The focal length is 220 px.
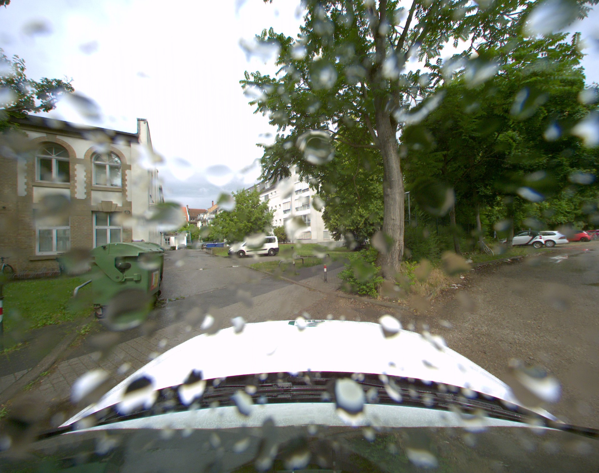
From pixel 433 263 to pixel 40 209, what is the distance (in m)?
18.0

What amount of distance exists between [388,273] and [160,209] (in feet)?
54.8

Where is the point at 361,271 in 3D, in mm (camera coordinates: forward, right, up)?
(5760, 1487, -932)

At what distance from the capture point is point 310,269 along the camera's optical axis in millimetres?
10052

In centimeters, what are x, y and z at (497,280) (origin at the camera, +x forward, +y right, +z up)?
(666, 576, -132)

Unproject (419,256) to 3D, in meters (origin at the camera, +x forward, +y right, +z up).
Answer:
(7.39, 3.82, -0.70)

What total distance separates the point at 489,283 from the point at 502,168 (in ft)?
29.9

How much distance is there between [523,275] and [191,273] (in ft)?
41.1

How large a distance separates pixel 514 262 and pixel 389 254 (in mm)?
8841

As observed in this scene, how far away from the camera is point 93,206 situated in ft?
40.1

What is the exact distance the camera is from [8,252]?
34.6 ft

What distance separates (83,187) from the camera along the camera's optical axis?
12082mm

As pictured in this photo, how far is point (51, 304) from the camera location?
4813mm

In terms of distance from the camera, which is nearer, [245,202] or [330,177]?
[330,177]

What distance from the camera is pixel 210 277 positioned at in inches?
356

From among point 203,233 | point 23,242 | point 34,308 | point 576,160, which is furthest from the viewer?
point 203,233

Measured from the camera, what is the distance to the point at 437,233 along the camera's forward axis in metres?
10.2

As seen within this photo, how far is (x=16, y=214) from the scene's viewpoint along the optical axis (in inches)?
424

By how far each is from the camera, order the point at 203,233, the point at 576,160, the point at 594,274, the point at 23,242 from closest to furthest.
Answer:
the point at 594,274 → the point at 23,242 → the point at 576,160 → the point at 203,233

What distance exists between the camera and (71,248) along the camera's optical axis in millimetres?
11908

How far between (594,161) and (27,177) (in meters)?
29.1

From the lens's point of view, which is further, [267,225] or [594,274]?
[267,225]
